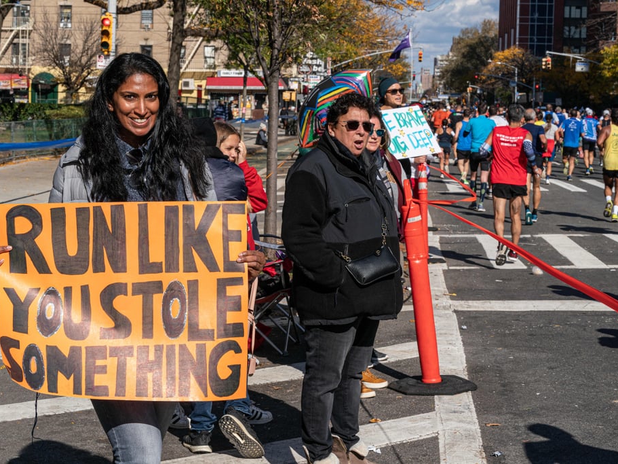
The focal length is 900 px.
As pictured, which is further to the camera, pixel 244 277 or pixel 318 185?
pixel 318 185

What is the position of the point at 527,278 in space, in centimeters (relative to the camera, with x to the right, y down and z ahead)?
(260, 55, 1079)

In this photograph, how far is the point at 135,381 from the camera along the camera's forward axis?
3354mm

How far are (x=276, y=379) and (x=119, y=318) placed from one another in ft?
11.1

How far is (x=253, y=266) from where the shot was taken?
357cm

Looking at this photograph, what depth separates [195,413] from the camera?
5.18 m

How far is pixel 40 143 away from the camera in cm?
2022

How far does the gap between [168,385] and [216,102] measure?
6389 cm

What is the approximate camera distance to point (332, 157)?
449cm

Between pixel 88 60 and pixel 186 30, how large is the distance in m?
34.9

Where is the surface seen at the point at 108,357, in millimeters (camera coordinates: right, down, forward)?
(-757, 471, 3398)

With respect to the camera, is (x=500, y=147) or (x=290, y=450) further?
(x=500, y=147)

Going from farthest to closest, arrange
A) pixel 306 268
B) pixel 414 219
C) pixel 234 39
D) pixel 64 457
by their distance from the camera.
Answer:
pixel 234 39
pixel 414 219
pixel 64 457
pixel 306 268

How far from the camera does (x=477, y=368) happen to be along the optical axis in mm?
6913

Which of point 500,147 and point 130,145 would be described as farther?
point 500,147

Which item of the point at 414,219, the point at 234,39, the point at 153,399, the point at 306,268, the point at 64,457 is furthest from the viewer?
the point at 234,39

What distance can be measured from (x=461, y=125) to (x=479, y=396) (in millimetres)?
15307

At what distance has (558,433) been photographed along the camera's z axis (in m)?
5.46

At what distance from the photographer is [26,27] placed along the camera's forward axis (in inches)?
2852

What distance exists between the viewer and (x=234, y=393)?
3.47 metres

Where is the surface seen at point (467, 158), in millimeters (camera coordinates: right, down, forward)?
(3447, -1598, 19742)

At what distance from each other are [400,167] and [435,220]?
1069cm

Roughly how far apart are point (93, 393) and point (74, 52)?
6237 centimetres
